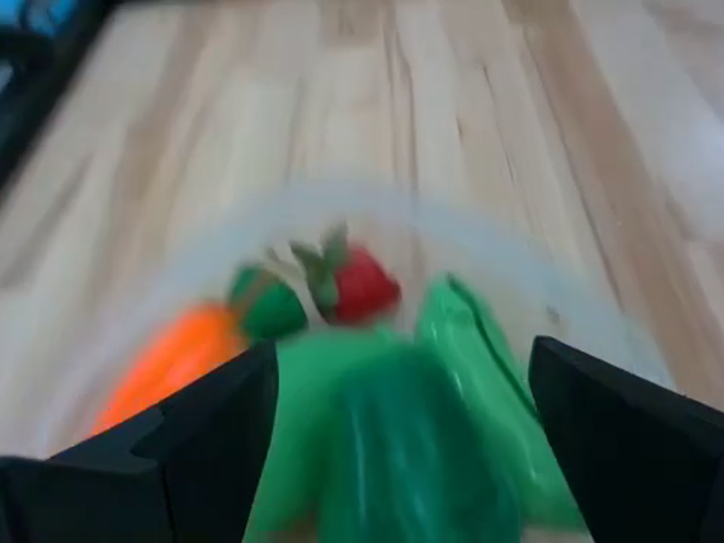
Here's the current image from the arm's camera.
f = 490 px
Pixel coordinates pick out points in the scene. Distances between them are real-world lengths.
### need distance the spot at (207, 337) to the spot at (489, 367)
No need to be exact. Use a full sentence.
Between the spot at (207, 337) and the spot at (489, 367), the distance is 0.09m.

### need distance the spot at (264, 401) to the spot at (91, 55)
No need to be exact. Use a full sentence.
Between the spot at (264, 401) and the spot at (91, 55), the distance is 0.39m.

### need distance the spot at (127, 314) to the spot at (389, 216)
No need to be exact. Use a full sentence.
Between the spot at (127, 314) and the spot at (389, 216), the distance is 0.13m.

